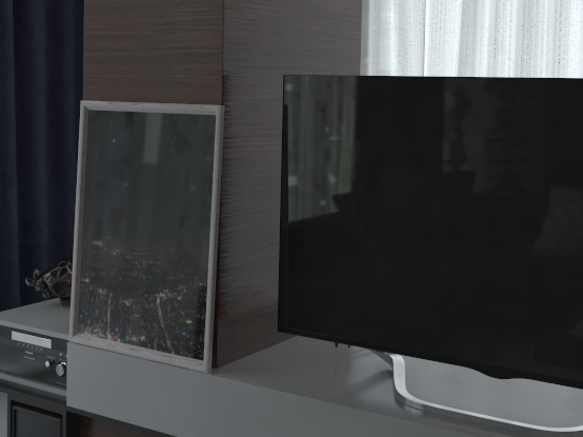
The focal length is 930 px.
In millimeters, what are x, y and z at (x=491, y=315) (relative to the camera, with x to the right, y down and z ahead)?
(477, 228, 2261)

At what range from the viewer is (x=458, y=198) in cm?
227

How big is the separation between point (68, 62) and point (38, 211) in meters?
0.69

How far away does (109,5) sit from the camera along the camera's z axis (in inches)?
102

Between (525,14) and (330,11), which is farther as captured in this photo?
(525,14)

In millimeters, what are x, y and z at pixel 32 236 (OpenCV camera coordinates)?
(-1150, 78, 4107)

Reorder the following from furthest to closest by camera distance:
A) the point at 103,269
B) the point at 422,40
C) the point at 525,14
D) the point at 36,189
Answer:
the point at 36,189 > the point at 422,40 > the point at 525,14 > the point at 103,269

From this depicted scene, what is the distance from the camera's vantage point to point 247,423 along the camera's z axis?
7.91ft

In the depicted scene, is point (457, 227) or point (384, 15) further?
point (384, 15)

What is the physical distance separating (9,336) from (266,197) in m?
0.97

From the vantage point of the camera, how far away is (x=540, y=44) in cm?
349

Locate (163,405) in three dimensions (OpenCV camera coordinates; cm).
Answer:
(-35, 50, 255)

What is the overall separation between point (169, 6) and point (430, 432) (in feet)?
4.17

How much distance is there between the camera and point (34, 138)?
4029mm

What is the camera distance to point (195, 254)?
8.14 ft

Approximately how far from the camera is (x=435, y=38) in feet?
12.0

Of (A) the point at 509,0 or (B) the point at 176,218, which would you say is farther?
(A) the point at 509,0

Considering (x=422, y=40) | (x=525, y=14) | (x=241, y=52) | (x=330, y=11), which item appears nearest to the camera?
(x=241, y=52)

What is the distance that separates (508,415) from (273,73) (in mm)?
1100

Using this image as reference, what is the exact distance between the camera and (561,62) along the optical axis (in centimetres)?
343

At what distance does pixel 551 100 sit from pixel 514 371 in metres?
0.64

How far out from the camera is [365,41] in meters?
3.86

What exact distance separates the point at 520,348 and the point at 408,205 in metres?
0.43
